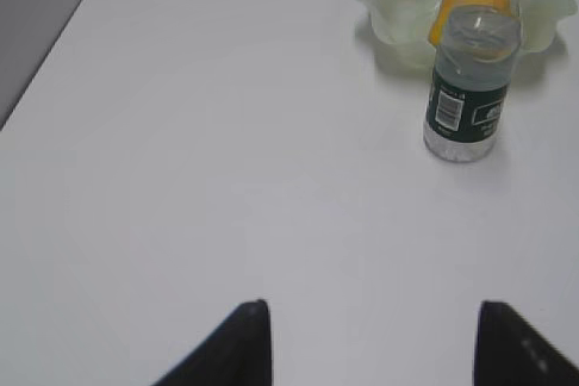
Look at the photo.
Would you need to slide right to line up with the bottle? yes
My hand camera: how far up or down to the bottle from my aim (cm)? up by 2.9
Tool tip moves 15 cm along its heading. Still short of the bottle afterwards? yes
